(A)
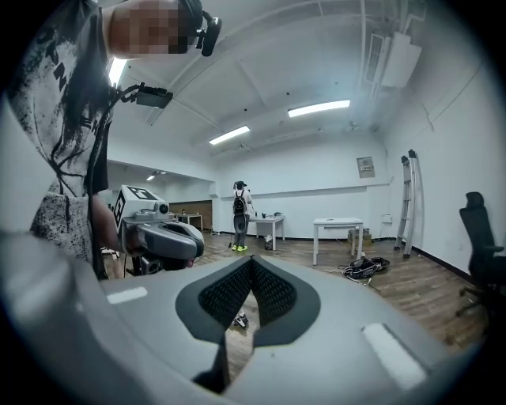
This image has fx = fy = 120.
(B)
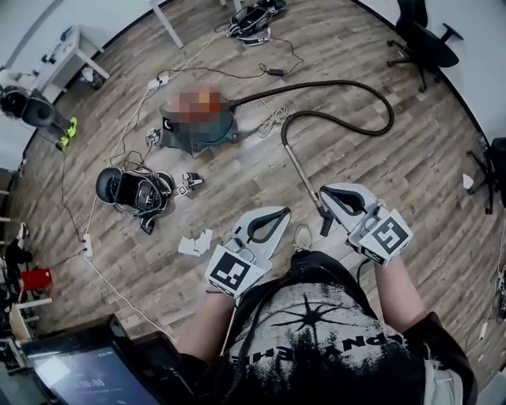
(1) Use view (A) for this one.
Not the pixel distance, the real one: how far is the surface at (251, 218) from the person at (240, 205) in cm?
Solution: 68
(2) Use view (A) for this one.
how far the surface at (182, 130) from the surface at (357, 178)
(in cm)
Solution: 511
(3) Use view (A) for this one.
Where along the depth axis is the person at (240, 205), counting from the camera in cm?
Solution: 290
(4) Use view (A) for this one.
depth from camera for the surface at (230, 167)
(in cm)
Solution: 442
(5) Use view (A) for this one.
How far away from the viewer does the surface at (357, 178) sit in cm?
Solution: 249
